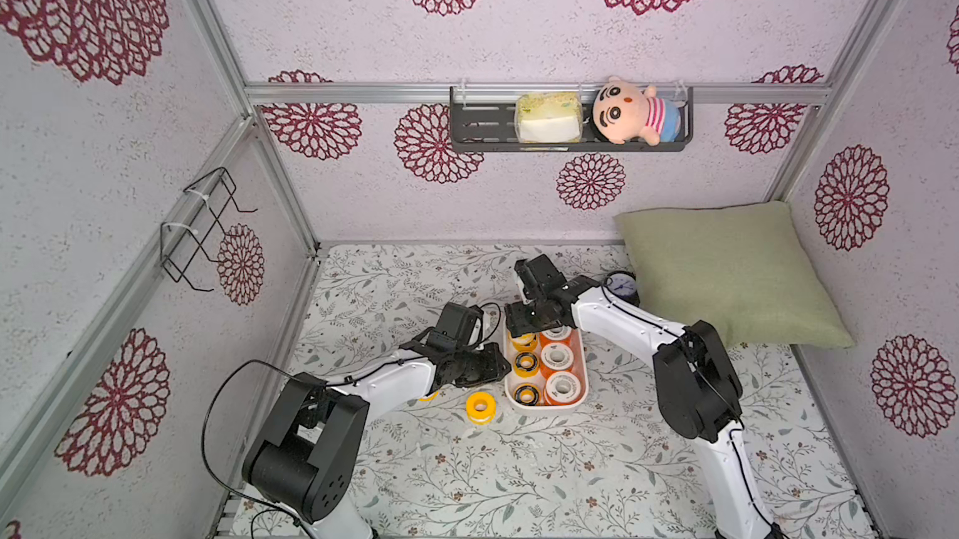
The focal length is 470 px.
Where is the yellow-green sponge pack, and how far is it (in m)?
(541, 118), 0.924 m
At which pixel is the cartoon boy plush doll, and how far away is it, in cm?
(621, 112), 86.0 cm
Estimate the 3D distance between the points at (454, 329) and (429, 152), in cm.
51.8
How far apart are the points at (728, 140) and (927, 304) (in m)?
0.513
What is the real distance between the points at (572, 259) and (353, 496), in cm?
73.4
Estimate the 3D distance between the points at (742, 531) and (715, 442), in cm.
15.3
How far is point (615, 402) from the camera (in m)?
0.953
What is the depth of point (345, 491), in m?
0.506
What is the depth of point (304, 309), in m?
1.133
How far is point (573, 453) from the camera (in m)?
0.887
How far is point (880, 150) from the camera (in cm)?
86.6
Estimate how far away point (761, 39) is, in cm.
89.7
